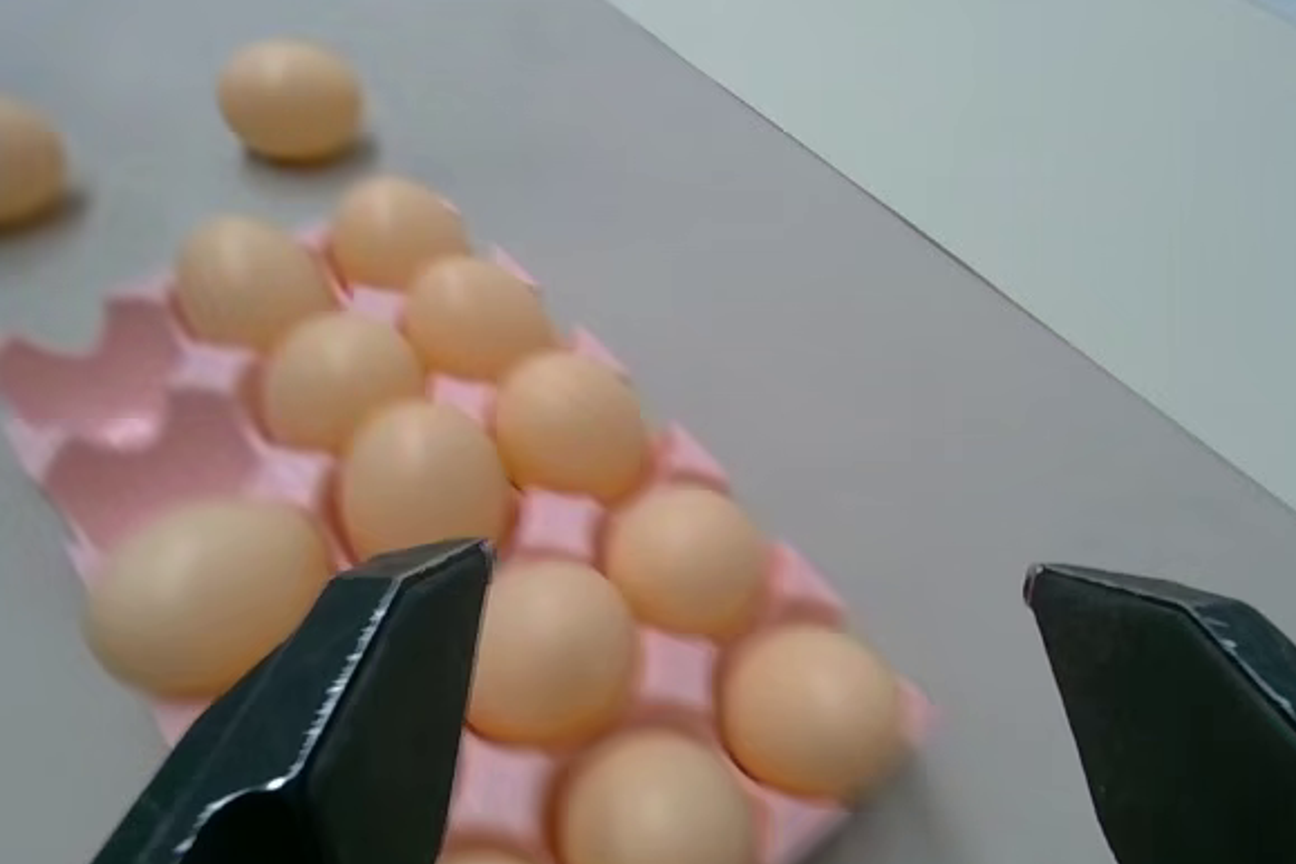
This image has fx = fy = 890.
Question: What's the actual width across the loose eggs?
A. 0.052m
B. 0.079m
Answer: A

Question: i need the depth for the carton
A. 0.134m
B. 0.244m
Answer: B

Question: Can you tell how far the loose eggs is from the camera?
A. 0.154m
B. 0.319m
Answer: B

